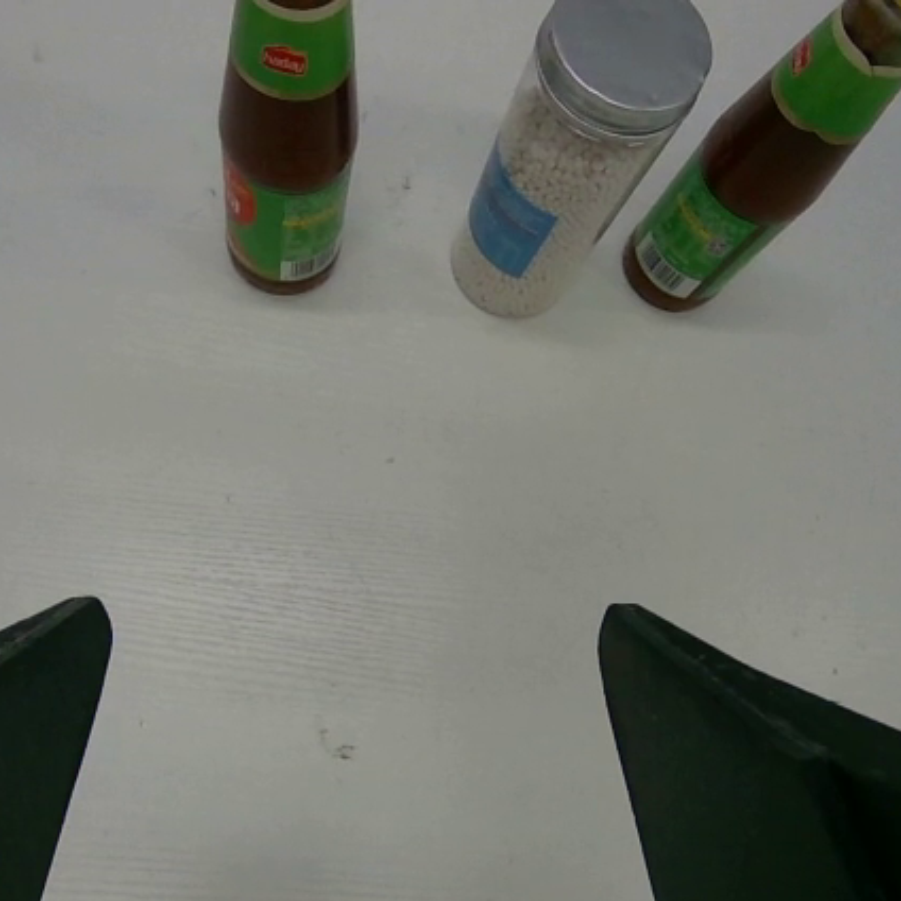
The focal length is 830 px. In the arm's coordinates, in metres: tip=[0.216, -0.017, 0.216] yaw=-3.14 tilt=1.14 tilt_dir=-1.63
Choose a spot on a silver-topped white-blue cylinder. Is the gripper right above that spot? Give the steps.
Silver-topped white-blue cylinder: at (574, 160)
Where the gripper would land: (298, 687)
Offset right in the picture ≈ 0.085 m
Offset up in the picture ≈ 0.175 m
Picture right, in the arm's axes = (cos(yaw), sin(yaw)) = (cos(-3.14), sin(-3.14)) = (-1.000, -0.002)
Picture up, in the arm's axes = (-sin(yaw), cos(yaw)) = (0.002, -1.000)
Move = offset right × picture right + offset up × picture up = 0.085 × (-1.000, -0.002) + 0.175 × (0.002, -1.000) = (-0.085, -0.175) m
Target = tip + move = (0.216, -0.017) + (-0.085, -0.175) = (0.131, -0.192) m
Distance to move = √((-0.085)² + (-0.175)²) = 0.195 m
Lined up (within 0.02 m)? 0.195 ≥ 0.02, so no
